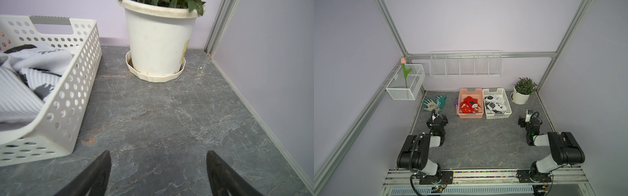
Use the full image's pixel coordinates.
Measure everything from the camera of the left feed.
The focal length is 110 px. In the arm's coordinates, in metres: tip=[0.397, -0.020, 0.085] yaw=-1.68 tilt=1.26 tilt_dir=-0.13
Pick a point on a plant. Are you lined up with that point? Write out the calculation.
Plant: at (160, 38)
Spot straight below the gripper: (154, 178)
Offset right in the image ≈ 0.001 m
Offset up in the image ≈ 0.176 m
Image right, in the arm's axes = (cos(yaw), sin(yaw)) = (cos(-1.68), sin(-1.68)) = (-0.109, -0.994)
Image up, in the arm's axes = (-sin(yaw), cos(yaw)) = (0.994, -0.109)
Move = offset right × image right + offset up × image up = 0.001 × (-0.109, -0.994) + 0.176 × (0.994, -0.109) = (0.175, -0.020) m
New position = tip + move = (0.397, -0.020) + (0.175, -0.020) = (0.572, -0.040) m
Distance to move = √(0.175² + (-0.020)²) = 0.176 m
Lined up (within 0.02 m)? 0.176 ≥ 0.02, so no
